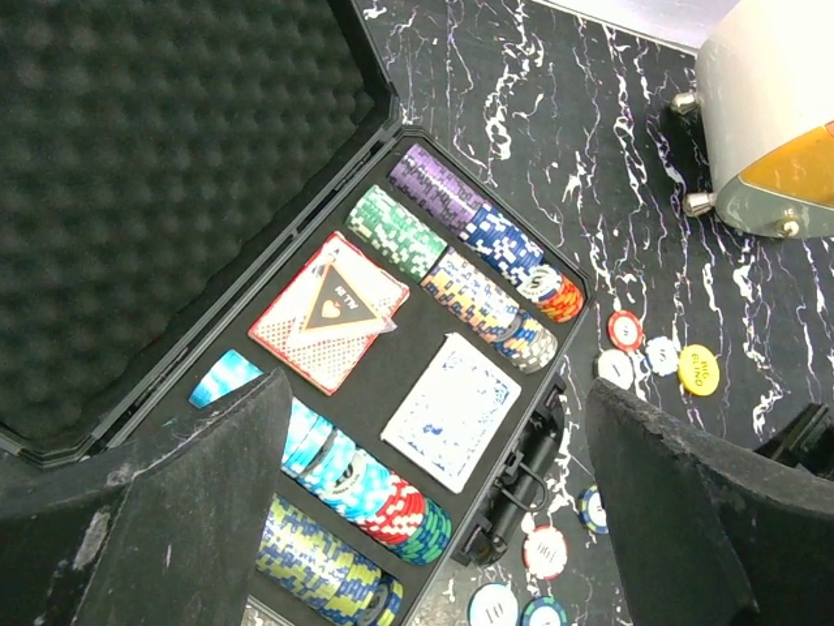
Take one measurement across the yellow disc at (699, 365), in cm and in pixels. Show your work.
Actual span ≈ 5.1 cm
Edges: (699, 344), (699, 395)
Apparent span = 395 − 344 = 51 px
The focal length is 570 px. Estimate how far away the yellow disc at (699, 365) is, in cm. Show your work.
Distance = focal length × actual span ÷ apparent span = 570 × 5.1 ÷ 51 = 57.0 cm
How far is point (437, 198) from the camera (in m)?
0.414
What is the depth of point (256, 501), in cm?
12.4
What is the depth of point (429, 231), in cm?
40.1
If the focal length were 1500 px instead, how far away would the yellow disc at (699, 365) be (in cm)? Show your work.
Distance = focal length × actual span ÷ apparent span = 1500 × 5.1 ÷ 51 = 150.0 cm
